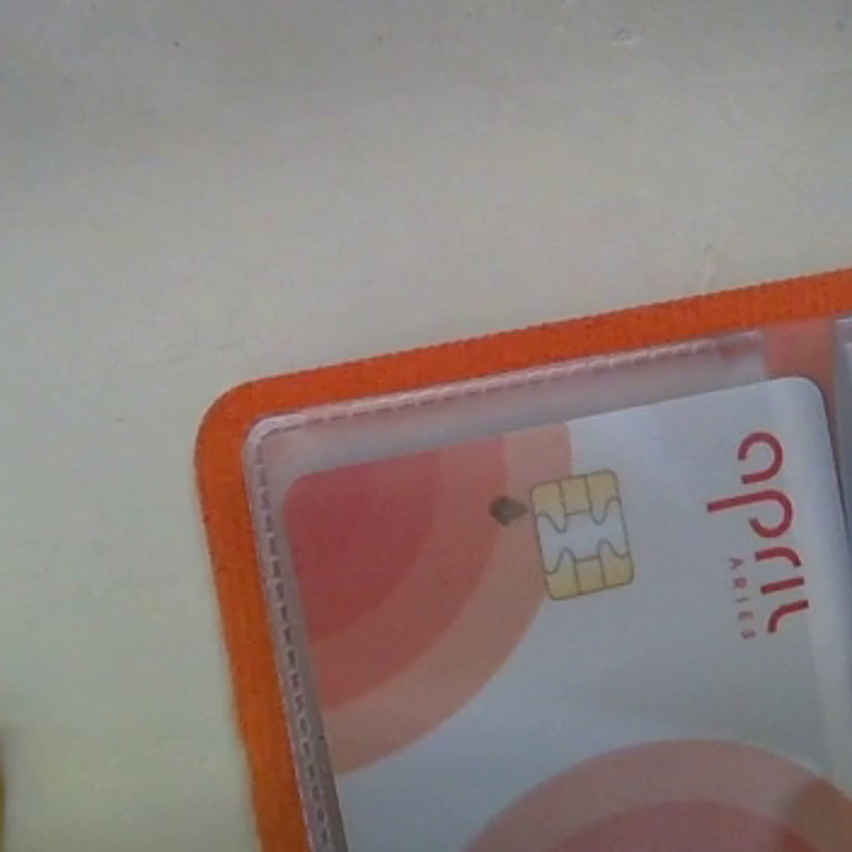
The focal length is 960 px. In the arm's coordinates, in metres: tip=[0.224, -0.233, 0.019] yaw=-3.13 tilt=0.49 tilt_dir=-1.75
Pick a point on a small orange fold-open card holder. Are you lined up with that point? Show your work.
Small orange fold-open card holder: at (235, 623)
Going straight down, the gripper lands at: (465, 753)
Offset right in the image ≈ -0.023 m
Offset up in the image ≈ 0.013 m
Image right, in the arm's axes = (cos(yaw), sin(yaw)) = (cos(-3.13), sin(-3.13)) = (-1.000, -0.012)
Image up, in the arm's axes = (-sin(yaw), cos(yaw)) = (0.012, -1.000)
Move = offset right * image right + offset up * image up = -0.023 * (-1.000, -0.012) + 0.013 * (0.012, -1.000) = (0.023, -0.013) m
Goal = tip + move = (0.224, -0.233) + (0.023, -0.013) = (0.247, -0.246) m
Length of the move = sqrt(0.023^2 + (-0.013)^2) = 0.026 m
Lined up (within 0.02 m)? 0.026 >= 0.02, so no
